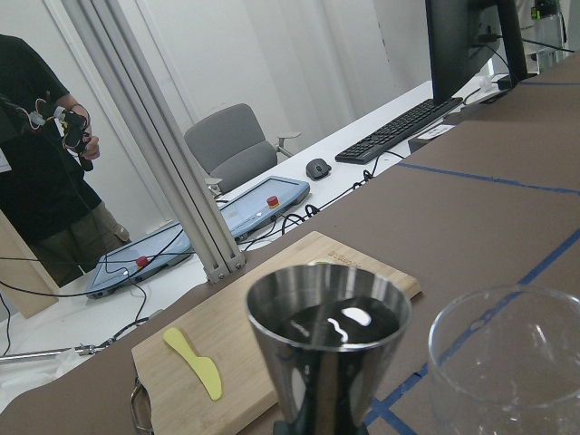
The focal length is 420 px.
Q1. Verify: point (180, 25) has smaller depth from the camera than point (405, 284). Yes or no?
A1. no

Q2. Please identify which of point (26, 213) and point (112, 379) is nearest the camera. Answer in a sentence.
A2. The closer one is point (112, 379).

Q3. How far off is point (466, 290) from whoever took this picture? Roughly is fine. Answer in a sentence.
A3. It's roughly 47 centimetres from the lens.

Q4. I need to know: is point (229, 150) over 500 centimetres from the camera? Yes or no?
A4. no

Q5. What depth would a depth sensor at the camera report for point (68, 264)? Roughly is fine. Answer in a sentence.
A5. I'd say 147 centimetres.

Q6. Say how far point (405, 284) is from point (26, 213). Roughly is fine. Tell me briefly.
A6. About 135 centimetres, straight-line.

